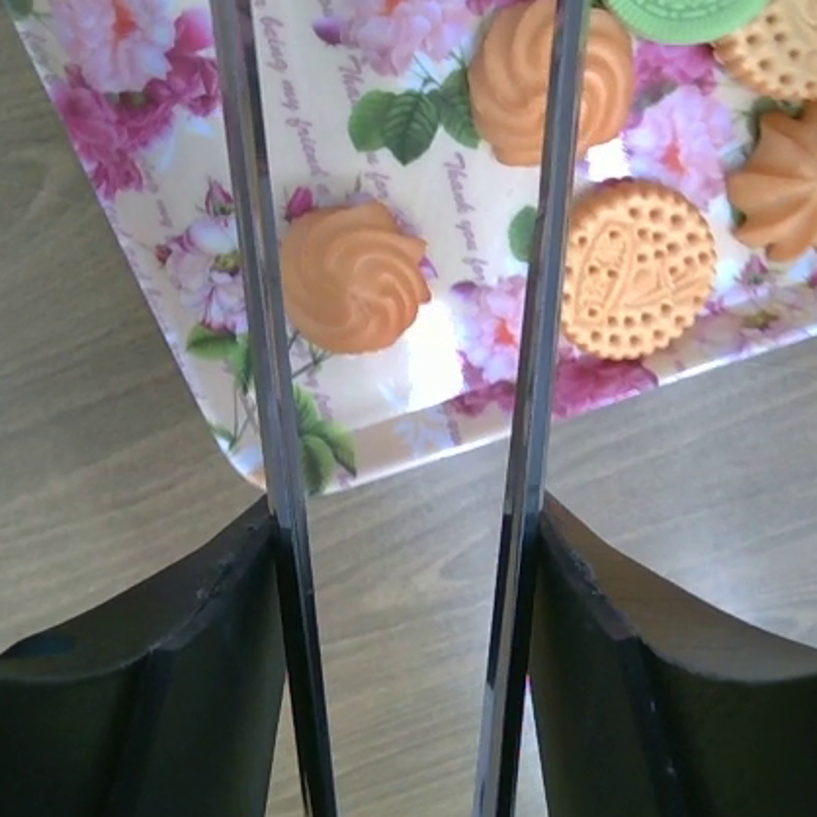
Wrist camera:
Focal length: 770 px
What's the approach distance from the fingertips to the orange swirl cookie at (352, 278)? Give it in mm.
71 mm

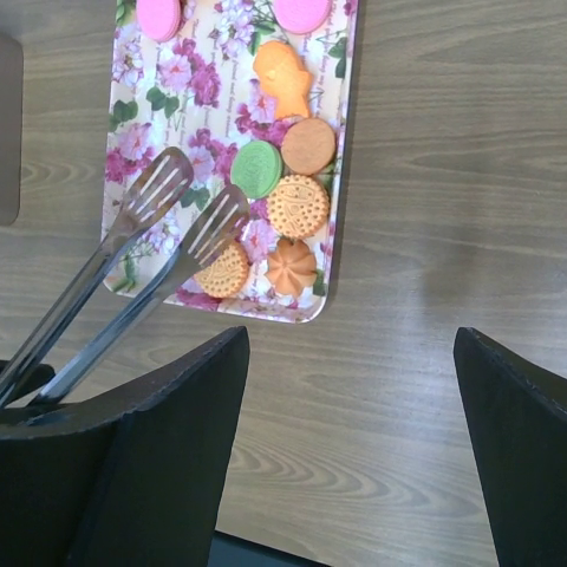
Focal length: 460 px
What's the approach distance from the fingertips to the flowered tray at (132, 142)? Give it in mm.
266 mm

